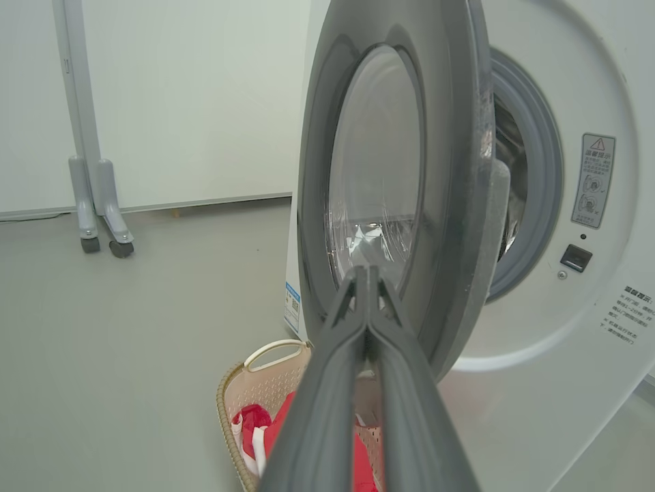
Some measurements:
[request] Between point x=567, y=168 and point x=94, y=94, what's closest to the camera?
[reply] Point x=567, y=168
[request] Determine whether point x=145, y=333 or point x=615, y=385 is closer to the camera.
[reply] Point x=615, y=385
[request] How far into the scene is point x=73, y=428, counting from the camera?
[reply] 54.1 cm
